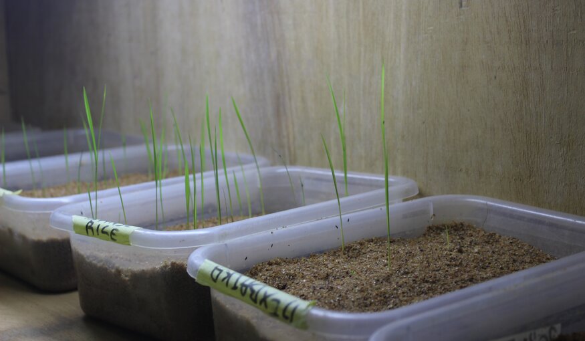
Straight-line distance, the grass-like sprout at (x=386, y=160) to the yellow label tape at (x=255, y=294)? 12.1 cm
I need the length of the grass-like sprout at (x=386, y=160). 12.3 cm
